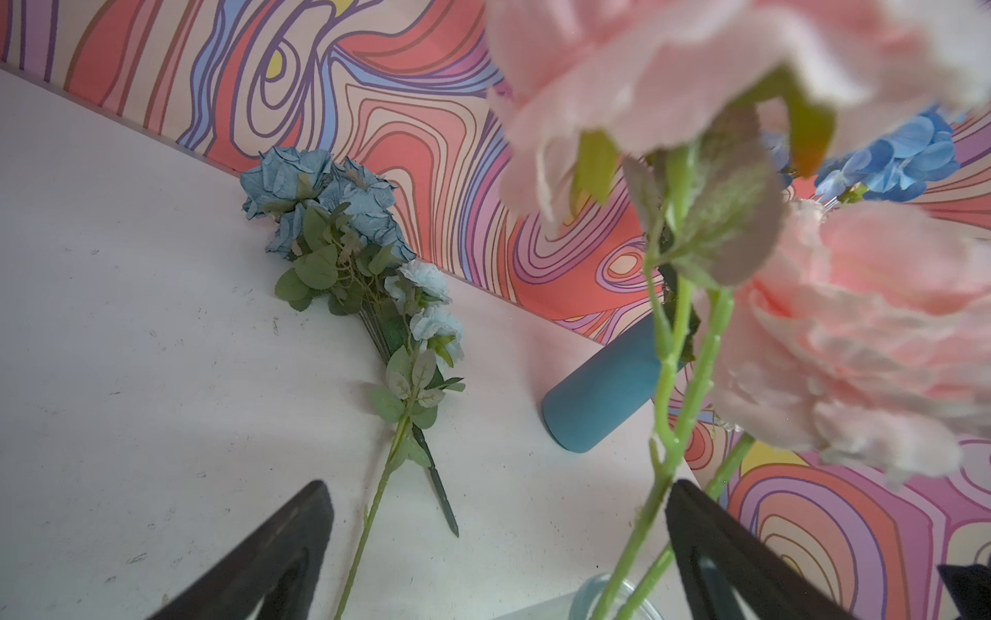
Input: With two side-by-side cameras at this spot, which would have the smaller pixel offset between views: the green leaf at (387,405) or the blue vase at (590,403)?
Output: the blue vase
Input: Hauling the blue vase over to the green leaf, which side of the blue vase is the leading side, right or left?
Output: left
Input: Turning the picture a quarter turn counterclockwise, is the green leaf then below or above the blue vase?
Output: below
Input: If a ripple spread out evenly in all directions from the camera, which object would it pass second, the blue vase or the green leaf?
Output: the blue vase
